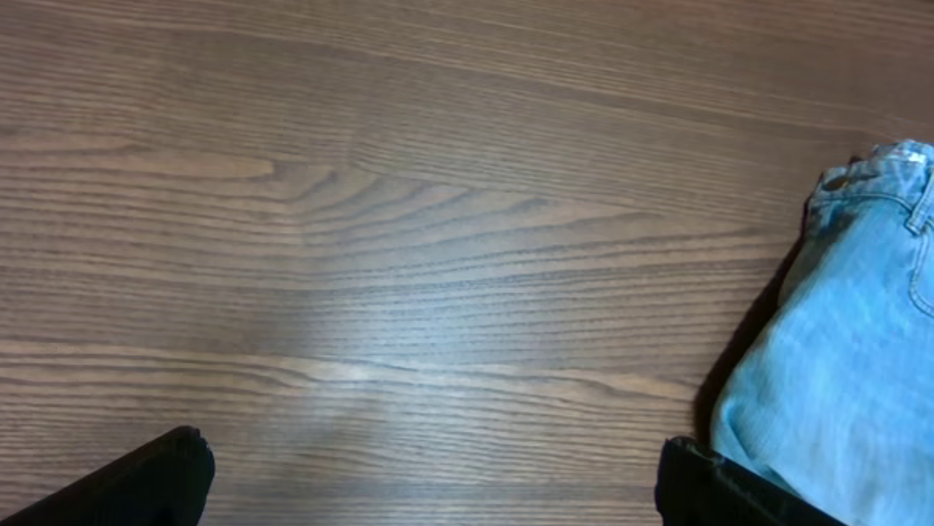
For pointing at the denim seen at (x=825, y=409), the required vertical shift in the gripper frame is down.
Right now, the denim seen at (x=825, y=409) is 14.6 inches from the gripper tips.
